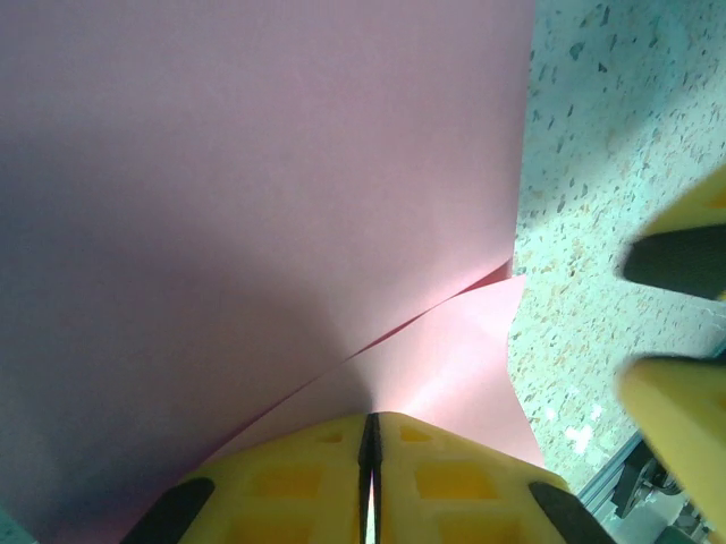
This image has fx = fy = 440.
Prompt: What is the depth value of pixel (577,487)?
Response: 23.5 centimeters

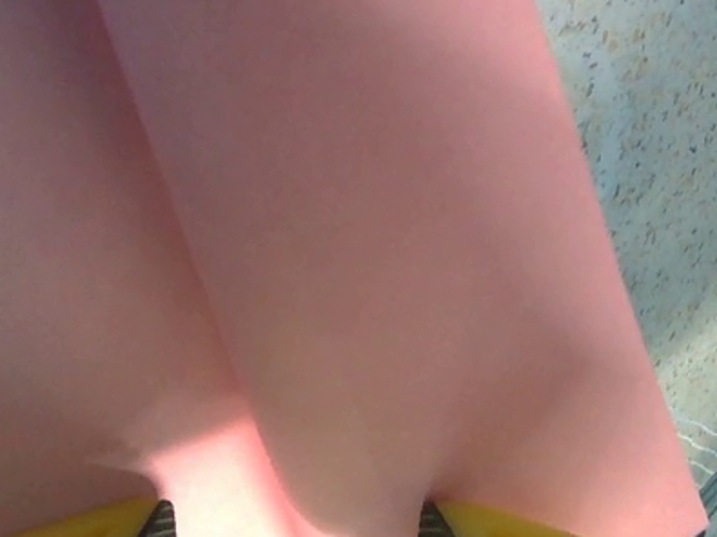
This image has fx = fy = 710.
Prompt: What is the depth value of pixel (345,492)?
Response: 9.8 centimeters

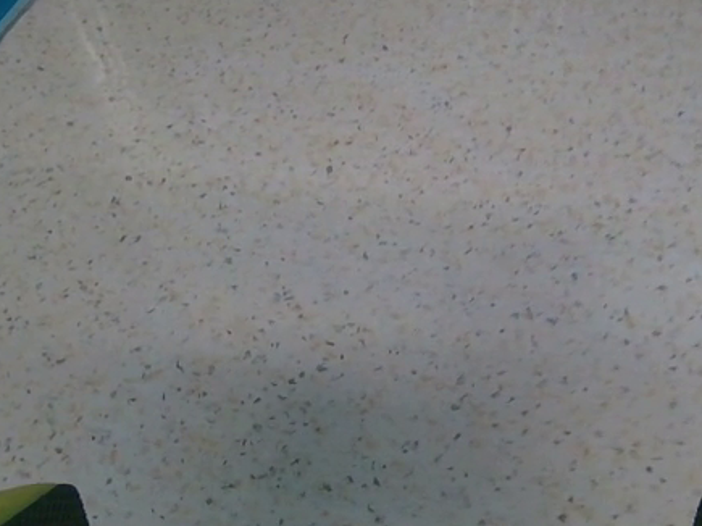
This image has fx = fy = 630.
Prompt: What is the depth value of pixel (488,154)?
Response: 31.5 centimeters

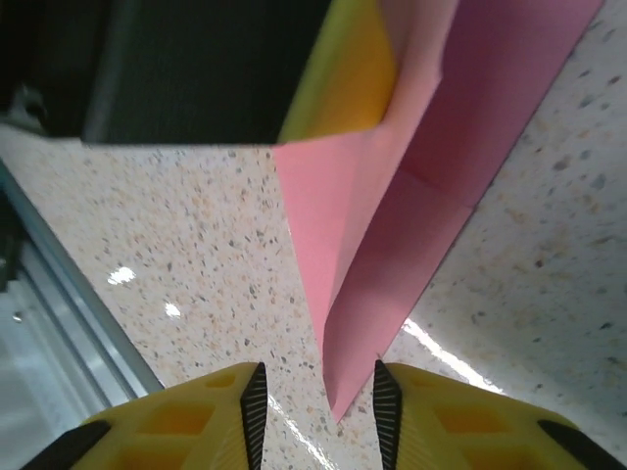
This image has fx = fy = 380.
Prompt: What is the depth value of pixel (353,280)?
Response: 14.0 centimeters

